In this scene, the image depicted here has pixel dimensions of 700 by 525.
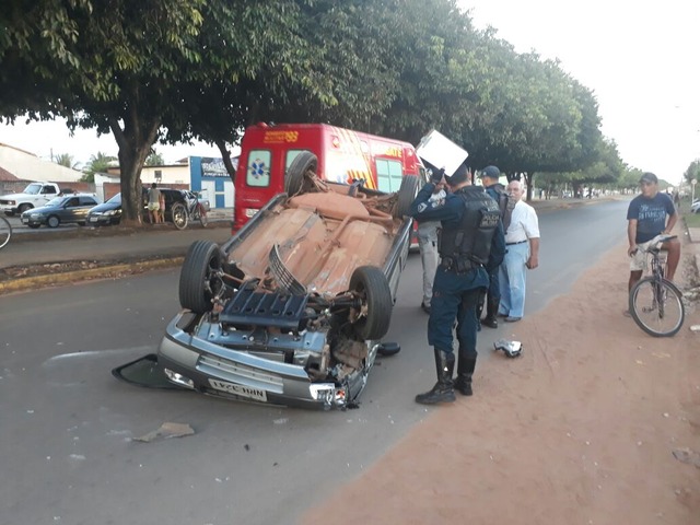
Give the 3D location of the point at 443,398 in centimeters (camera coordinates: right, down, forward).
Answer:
(70, 103, 447)

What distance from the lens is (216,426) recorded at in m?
3.96

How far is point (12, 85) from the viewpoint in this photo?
1138 cm

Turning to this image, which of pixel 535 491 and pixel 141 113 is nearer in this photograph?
pixel 535 491

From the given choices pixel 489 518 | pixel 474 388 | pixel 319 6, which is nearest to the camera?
pixel 489 518

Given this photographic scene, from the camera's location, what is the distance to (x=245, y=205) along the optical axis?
1070 centimetres

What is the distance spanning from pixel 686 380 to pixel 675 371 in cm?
24

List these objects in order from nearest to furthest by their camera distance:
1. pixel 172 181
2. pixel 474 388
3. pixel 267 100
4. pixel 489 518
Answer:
pixel 489 518 < pixel 474 388 < pixel 267 100 < pixel 172 181

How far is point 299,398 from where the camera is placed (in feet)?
12.6

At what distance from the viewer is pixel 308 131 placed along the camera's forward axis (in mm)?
10117

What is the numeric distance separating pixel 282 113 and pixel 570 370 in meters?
13.9

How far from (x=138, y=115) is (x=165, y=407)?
1444cm

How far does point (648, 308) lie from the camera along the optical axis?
6.51 metres

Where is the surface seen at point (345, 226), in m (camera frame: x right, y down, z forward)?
(-0.05, -0.33, 5.52)

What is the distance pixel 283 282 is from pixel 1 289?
19.1 ft

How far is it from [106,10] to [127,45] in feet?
1.74

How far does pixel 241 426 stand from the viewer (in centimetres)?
397

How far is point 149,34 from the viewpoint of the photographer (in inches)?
363

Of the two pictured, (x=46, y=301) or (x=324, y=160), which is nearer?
(x=46, y=301)

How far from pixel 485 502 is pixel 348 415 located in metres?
1.32

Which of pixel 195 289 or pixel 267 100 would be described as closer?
pixel 195 289

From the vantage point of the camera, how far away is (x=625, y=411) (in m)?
4.42

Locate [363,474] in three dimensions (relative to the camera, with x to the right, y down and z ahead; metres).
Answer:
(0.08, 1.22, 3.41)
